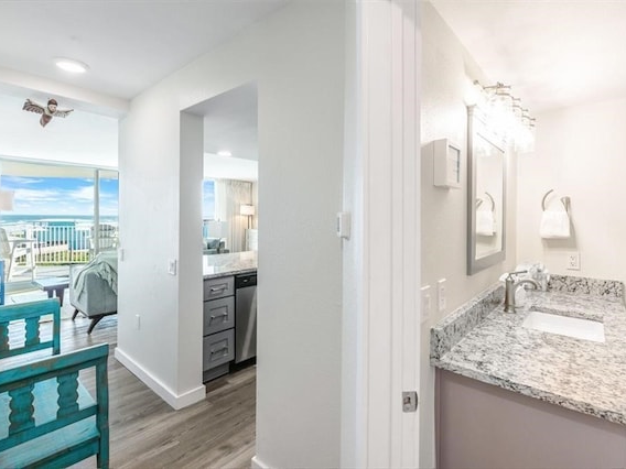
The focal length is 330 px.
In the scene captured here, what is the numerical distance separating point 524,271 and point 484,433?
1.28 metres

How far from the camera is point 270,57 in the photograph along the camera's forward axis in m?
1.56

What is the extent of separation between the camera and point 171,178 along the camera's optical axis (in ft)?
7.53

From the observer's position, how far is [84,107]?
8.56ft

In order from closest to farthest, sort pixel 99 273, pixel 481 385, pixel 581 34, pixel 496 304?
1. pixel 481 385
2. pixel 581 34
3. pixel 496 304
4. pixel 99 273

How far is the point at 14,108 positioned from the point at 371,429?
4124mm

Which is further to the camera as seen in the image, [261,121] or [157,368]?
[157,368]

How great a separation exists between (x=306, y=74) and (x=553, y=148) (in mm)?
1961

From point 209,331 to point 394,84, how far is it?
248 centimetres

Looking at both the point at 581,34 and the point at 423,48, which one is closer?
the point at 423,48

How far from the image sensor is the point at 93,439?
1.32 meters

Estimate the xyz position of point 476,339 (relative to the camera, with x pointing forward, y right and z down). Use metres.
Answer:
(1.39, 0.70, 0.45)

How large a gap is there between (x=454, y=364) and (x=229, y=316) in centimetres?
207

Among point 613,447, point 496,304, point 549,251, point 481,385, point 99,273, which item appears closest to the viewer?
point 613,447

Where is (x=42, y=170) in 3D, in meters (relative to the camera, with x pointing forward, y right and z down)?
(6.03, -4.86, -1.16)

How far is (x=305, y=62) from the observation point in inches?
55.0

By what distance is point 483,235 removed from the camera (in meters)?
1.74

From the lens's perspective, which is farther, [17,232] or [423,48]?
[17,232]

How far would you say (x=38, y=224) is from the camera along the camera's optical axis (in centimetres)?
598

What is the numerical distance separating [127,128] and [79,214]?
15.0ft

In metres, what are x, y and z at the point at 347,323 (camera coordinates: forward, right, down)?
(0.77, 0.08, 0.21)

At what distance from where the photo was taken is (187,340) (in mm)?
2313

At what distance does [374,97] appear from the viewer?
0.69 meters
